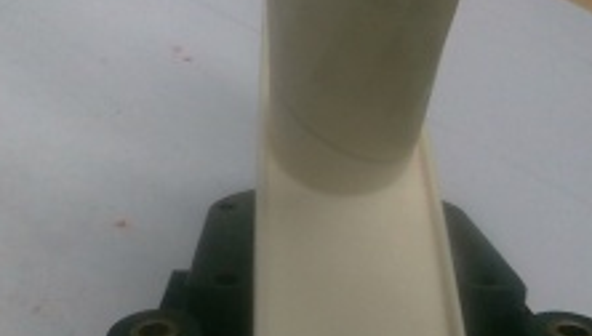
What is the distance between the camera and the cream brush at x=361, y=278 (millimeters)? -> 82 millimeters.
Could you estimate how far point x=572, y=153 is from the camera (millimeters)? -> 269 millimeters.
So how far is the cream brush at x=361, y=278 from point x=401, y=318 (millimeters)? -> 8 millimeters.
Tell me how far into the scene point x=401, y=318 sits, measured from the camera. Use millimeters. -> 78 millimeters.
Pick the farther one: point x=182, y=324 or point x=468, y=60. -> Point x=468, y=60.
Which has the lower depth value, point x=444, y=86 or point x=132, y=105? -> Point x=132, y=105.
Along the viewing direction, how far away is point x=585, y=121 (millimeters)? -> 287 millimeters.
